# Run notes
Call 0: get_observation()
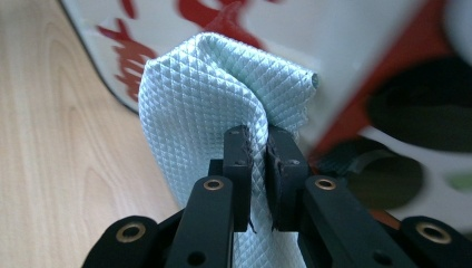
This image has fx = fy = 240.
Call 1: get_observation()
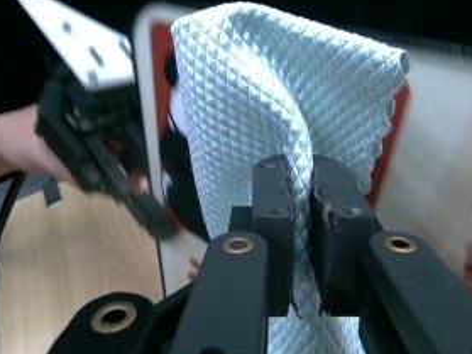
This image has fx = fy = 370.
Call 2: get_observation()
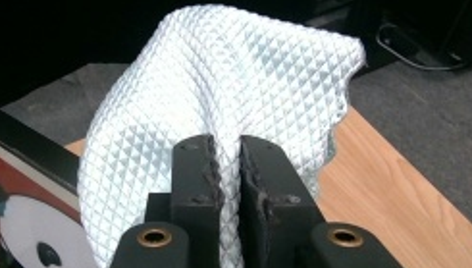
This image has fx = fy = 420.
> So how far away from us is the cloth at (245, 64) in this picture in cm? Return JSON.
{"answer_cm": 11.3}
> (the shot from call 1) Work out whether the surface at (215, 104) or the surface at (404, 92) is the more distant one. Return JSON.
{"answer": "surface at (404, 92)"}
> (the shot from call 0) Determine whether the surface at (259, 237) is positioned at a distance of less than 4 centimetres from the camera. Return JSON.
{"answer": false}
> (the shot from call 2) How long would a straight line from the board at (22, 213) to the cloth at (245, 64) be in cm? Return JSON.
{"answer_cm": 10.8}
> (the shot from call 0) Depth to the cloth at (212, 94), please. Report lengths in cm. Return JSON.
{"answer_cm": 9.3}
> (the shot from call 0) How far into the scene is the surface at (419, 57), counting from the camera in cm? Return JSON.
{"answer_cm": 5.4}
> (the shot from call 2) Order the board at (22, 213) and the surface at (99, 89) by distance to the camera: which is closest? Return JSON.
{"answer": "board at (22, 213)"}
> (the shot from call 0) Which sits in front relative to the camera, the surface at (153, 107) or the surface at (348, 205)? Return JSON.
{"answer": "surface at (348, 205)"}
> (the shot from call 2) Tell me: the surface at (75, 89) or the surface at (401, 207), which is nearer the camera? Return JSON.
{"answer": "surface at (401, 207)"}
